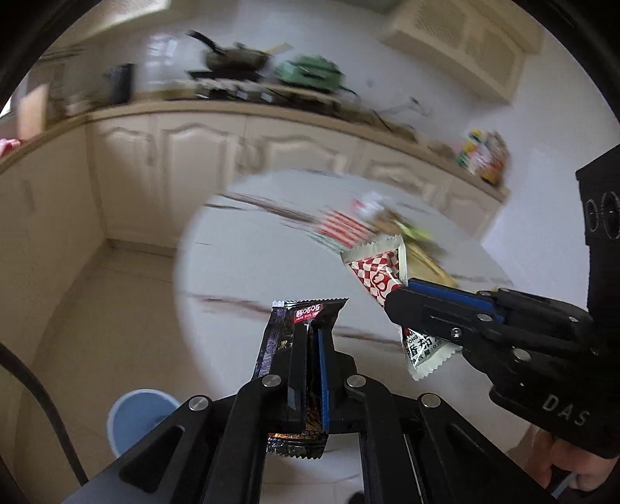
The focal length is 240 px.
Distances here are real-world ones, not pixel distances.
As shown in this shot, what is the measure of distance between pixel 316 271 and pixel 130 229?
1.281 meters

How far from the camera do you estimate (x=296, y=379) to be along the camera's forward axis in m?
0.083

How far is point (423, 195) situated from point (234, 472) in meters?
1.148

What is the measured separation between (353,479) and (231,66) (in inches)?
48.92

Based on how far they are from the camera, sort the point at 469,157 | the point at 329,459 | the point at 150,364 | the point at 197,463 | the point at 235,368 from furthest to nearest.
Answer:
the point at 469,157, the point at 150,364, the point at 235,368, the point at 329,459, the point at 197,463

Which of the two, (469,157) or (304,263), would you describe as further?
(469,157)

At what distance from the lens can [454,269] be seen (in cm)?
37.0

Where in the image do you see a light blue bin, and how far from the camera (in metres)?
(135,415), 0.471 metres

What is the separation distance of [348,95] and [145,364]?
1.647m

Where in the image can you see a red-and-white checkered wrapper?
(378, 273)

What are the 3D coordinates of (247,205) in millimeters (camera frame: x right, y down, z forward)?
(-88, -101, 359)

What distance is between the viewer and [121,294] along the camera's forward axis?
0.912m

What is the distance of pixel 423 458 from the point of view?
0.047 m

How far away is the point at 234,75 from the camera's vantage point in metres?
0.791

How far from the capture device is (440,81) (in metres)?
1.018

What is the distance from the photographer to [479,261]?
42.8 cm

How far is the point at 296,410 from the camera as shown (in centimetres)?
6.8

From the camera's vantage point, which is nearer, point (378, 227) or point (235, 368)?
point (235, 368)

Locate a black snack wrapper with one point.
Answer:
[288,329]

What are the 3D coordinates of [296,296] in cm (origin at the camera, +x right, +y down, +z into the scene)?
(-1.0, 2.4, 24.9)

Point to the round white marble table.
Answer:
(248,271)
